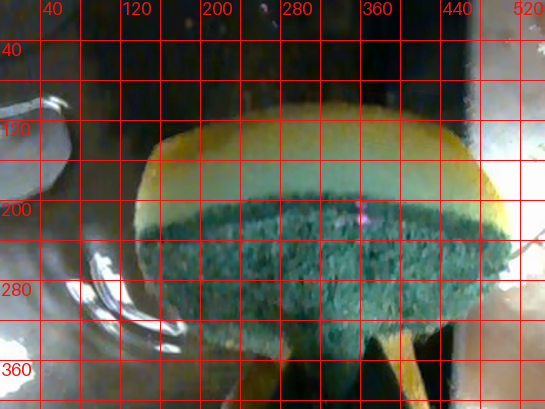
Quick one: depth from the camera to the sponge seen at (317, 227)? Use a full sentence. The sponge seen at (317, 227) has a depth from the camera of 0.071 m.
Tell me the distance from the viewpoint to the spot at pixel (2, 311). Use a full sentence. Measured from the camera, the spot at pixel (2, 311) is 0.146 m away.
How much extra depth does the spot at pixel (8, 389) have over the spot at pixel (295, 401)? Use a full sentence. Subtracting the depth of the spot at pixel (295, 401) from that of the spot at pixel (8, 389) gives 0.088 m.
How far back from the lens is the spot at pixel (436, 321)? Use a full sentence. In this image, the depth of the spot at pixel (436, 321) is roughly 0.085 m.
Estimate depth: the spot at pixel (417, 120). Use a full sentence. In this image, the depth of the spot at pixel (417, 120) is roughly 0.083 m.
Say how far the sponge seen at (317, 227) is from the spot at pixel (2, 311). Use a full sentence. The estimated distance from the spot at pixel (2, 311) to the sponge seen at (317, 227) is 0.108 m.
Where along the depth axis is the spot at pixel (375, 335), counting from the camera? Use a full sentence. Measured from the camera, the spot at pixel (375, 335) is 0.083 m away.
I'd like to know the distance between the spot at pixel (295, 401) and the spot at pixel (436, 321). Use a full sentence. The straight-line distance between the spot at pixel (295, 401) and the spot at pixel (436, 321) is 0.028 m.
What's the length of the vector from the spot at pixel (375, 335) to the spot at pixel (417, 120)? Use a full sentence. As the crow flies, the spot at pixel (375, 335) to the spot at pixel (417, 120) is 0.035 m.
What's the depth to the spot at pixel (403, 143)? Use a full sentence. The depth of the spot at pixel (403, 143) is 0.077 m.
